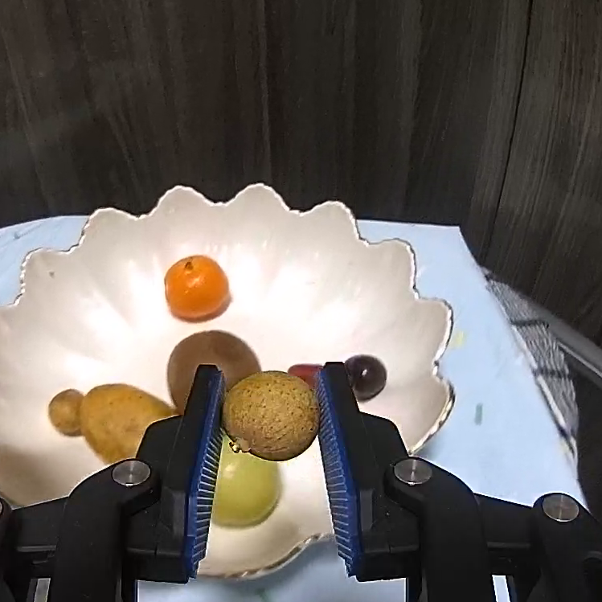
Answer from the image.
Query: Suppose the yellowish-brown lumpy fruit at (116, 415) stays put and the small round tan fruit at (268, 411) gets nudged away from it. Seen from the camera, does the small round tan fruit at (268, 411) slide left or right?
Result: right
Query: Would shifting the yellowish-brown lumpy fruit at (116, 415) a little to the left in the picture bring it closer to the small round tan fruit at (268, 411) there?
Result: no
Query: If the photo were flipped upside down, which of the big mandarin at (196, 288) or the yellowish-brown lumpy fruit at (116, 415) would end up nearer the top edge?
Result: the yellowish-brown lumpy fruit
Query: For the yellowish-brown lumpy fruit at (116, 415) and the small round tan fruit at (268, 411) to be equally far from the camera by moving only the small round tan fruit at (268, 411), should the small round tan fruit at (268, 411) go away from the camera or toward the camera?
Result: away from the camera
